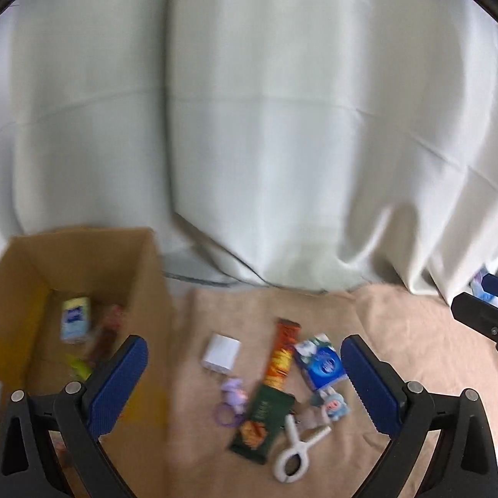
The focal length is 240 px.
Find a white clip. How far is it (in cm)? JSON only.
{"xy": [299, 450], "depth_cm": 20.1}
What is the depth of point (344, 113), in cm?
19.9
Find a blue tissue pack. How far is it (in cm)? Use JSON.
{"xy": [320, 362], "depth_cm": 26.6}
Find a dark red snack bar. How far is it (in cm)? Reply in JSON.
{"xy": [107, 337], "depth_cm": 27.6}
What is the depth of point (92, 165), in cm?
17.6
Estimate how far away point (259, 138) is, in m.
0.199
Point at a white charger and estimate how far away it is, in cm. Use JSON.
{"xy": [221, 354], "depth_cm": 26.9}
